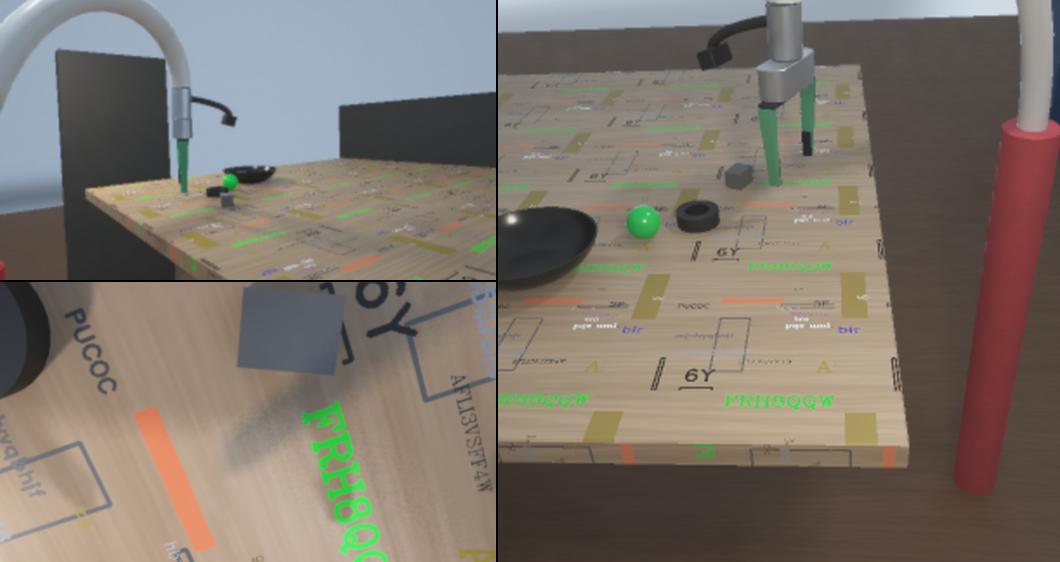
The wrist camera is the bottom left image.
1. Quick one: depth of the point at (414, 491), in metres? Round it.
Roughly 0.18 metres.
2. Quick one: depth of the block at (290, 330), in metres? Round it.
Roughly 0.14 metres.
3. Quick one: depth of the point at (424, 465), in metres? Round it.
Roughly 0.18 metres.
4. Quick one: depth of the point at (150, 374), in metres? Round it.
Roughly 0.17 metres.
